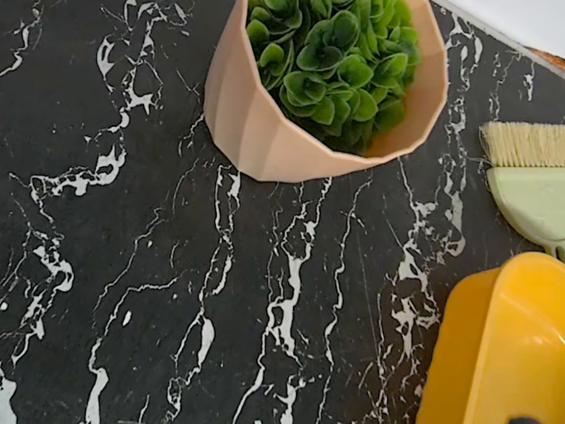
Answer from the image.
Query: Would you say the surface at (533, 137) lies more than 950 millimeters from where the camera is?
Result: no
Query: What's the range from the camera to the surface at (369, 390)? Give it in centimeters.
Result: Around 41.9 centimeters.
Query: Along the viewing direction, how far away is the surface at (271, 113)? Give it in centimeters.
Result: Its depth is about 28.8 centimeters.
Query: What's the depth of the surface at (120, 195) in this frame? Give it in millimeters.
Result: Depth: 364 millimeters.
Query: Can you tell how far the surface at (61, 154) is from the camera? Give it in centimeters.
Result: It's about 35.1 centimeters away.
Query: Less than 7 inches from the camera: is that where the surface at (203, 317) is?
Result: no
